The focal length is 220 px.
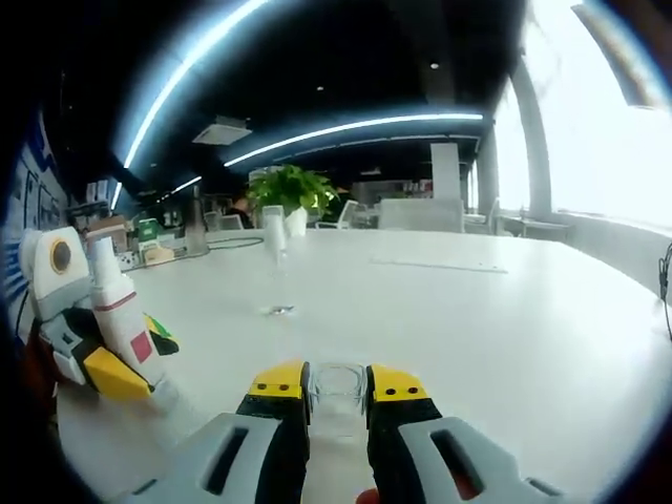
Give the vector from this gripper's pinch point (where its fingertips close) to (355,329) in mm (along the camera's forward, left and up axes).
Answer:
(84, 1, -13)

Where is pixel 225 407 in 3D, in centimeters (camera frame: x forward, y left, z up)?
(10.5, 7.7, -9.6)

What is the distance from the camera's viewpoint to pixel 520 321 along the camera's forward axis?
180 millimetres

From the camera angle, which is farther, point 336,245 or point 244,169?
point 244,169

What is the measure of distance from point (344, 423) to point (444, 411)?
0.196ft

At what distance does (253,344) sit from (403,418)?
0.532 ft

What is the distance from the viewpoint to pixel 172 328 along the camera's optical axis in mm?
195

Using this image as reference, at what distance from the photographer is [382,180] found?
16.735ft

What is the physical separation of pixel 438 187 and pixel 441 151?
853 mm

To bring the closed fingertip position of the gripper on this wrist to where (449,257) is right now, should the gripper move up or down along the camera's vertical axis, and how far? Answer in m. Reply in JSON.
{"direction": "up", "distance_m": 0.058}

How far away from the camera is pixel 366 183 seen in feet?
16.974

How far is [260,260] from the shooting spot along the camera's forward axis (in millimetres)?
530

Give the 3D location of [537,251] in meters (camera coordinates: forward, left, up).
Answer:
(0.512, -0.610, 0.024)

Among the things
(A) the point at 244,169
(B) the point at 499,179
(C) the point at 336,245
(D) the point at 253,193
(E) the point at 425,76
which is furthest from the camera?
(A) the point at 244,169

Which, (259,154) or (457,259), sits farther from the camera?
(259,154)

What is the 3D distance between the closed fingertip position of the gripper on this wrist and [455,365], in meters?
0.079

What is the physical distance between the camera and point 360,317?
9.22 inches

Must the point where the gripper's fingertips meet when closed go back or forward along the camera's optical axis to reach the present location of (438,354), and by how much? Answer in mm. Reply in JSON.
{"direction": "forward", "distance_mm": 32}

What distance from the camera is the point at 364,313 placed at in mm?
244

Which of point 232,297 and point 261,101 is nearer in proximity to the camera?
point 232,297

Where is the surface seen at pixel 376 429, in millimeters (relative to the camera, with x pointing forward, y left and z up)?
(60, -11, -59)

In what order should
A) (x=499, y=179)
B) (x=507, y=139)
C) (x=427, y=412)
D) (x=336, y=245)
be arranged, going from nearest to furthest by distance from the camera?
(x=427, y=412), (x=336, y=245), (x=507, y=139), (x=499, y=179)

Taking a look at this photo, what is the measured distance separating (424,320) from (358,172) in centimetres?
531.9

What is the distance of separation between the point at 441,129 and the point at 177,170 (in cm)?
598.0

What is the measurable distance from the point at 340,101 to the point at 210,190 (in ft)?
12.232

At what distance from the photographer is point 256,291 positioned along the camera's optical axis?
32.1 centimetres

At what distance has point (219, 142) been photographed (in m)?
3.388
